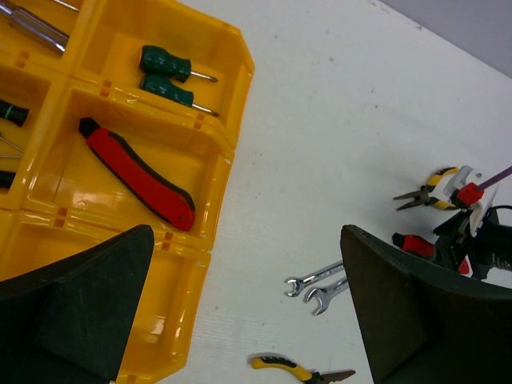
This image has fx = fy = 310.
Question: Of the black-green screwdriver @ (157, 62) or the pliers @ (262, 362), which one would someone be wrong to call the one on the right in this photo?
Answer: The black-green screwdriver

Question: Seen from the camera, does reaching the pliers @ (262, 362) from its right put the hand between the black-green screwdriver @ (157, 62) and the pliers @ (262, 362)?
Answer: No

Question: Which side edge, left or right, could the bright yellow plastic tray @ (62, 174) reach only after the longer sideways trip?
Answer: Right

